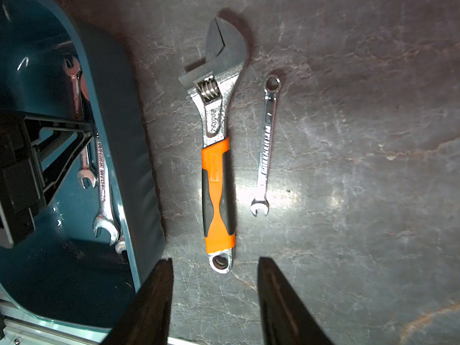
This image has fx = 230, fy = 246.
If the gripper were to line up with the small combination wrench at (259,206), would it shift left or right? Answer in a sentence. To center on the small combination wrench at (259,206), the arm must translate right.
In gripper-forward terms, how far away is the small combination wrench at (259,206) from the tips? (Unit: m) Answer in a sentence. Along where the gripper points, the separation between its tips and the small combination wrench at (259,206) is 0.091 meters.
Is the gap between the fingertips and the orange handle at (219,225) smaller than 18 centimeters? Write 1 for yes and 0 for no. 1
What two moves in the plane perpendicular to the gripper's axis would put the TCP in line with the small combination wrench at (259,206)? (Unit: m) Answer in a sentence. To center the small combination wrench at (259,206) on the tool axis, the gripper moves 0.039 meters to the right and 0.043 meters down.
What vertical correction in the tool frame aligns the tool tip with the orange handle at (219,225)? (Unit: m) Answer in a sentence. For the arm to point straight at the orange handle at (219,225), its up/down shift in the gripper frame is 0.058 meters down.
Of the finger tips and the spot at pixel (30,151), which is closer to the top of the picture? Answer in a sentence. The spot at pixel (30,151) is nearer the top of the picture than the finger tips.
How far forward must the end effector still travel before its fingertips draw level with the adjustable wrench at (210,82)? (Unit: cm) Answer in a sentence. Ignoring sideways offset, the adjustable wrench at (210,82) is ahead of the fingertips along the tool axis by 11.1 centimeters.
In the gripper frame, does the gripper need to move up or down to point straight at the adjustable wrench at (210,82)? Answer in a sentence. In the gripper's frame, the vertical direction toward the adjustable wrench at (210,82) is up.
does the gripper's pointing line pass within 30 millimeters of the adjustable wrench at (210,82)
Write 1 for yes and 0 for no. 0
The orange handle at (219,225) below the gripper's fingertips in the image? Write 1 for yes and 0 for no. 0.
